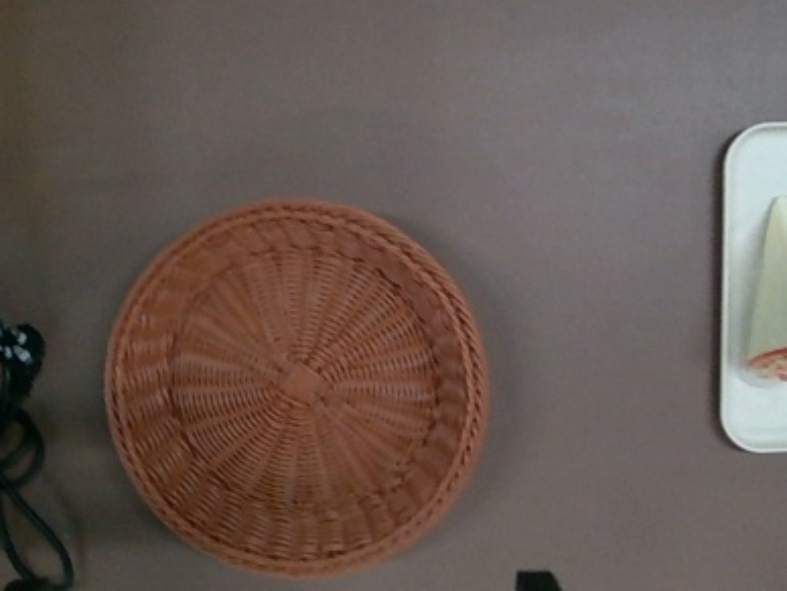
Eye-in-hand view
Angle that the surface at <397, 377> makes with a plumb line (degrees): 86
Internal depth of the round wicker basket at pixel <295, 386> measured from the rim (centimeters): 5
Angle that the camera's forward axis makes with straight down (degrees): 6
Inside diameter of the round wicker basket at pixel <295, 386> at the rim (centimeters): 28
